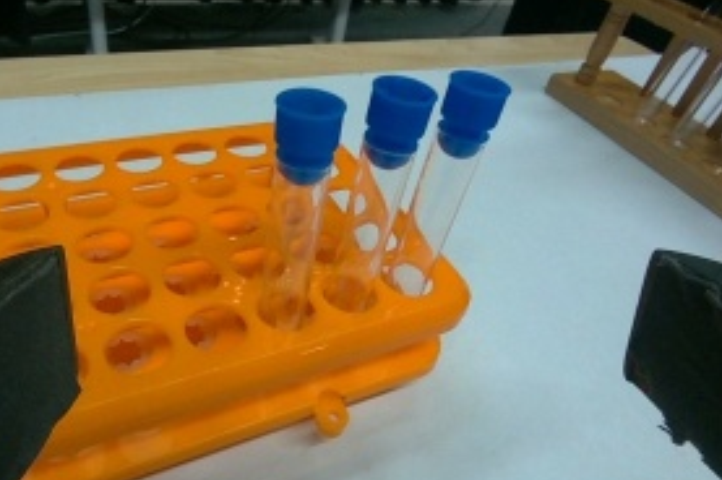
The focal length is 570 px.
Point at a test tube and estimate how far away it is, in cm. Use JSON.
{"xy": [475, 97], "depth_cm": 14.4}
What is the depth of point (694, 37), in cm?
33.9
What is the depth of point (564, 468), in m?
0.200
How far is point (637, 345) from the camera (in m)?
0.084
